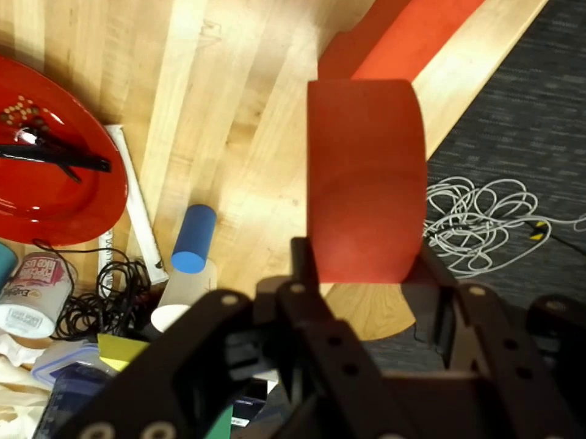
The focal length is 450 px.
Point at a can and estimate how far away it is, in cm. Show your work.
Location: (29, 303)
Opposite edges: (10, 281), (61, 310)
Span in the image = √((61 − 10)² + (310 − 281)²) = 59 px
Physical span ≈ 7.4 cm
Depth = focal length × physical span / span in the image = 450 × 7.4 / 59 = 56.4 cm
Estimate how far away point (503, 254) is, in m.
2.150
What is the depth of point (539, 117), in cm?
161.7
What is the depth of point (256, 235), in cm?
57.3
